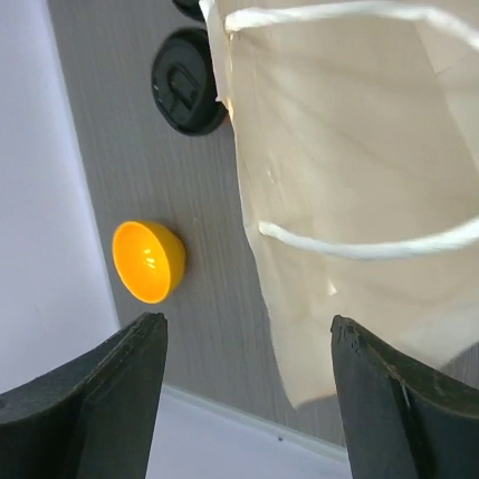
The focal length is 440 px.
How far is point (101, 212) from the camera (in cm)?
68.8
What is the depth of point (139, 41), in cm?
52.7
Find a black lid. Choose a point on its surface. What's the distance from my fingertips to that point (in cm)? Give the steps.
Where the fingertips would meet: at (247, 324), depth ~ 14.9 cm
Black lid: at (183, 77), depth ~ 37.2 cm
Forward = object depth - fingertip depth = 37.2 - 14.9 = 22.3 cm
Right of the fingertips ~ -6.0 cm
Down from the fingertips ~ -18.2 cm
Straight-line distance = sqrt(forward**2 + right**2 + down**2) = sqrt(22.3**2 + (-6.0)**2 + (-18.2)**2) = 29.4 cm
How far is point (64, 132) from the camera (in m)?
0.675
